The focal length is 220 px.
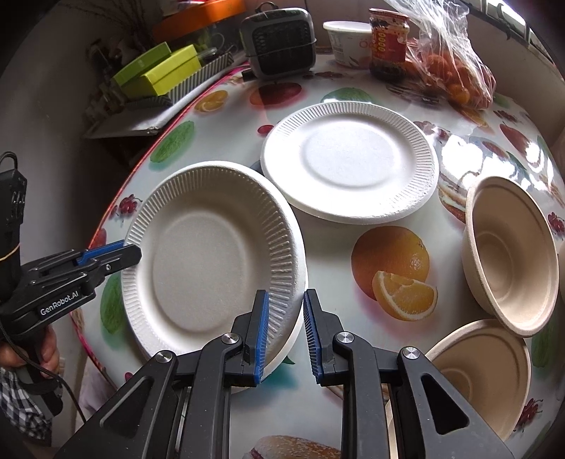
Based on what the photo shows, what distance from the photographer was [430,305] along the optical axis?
13.1 centimetres

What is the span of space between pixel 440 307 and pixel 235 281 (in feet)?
0.52

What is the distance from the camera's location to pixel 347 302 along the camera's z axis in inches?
5.84

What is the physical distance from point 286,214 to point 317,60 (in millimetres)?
417

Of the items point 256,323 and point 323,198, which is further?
point 323,198

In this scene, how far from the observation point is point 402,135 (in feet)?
0.62

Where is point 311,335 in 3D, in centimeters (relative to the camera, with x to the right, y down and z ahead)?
(1.3, 4.0, 8.5)

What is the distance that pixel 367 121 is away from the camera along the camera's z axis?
0.690 ft

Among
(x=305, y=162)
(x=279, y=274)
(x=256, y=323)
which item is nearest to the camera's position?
(x=256, y=323)

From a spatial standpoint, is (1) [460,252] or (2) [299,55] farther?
(2) [299,55]

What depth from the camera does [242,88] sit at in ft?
1.04

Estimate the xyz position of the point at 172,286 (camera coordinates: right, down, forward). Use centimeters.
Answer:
(-9.1, 3.9, 16.2)

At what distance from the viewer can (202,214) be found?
0.17 meters

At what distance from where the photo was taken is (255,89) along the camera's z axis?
306 mm

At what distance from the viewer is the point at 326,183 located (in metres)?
0.19

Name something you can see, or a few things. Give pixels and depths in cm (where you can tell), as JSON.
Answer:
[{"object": "small grey heater", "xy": [278, 38]}, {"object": "jar", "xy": [388, 42]}, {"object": "white tub", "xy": [348, 38]}, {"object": "white ribbed paper plate", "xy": [211, 261], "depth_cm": 15.9}]

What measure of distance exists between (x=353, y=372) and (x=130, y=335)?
0.724 ft

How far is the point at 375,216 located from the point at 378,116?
14.3 cm
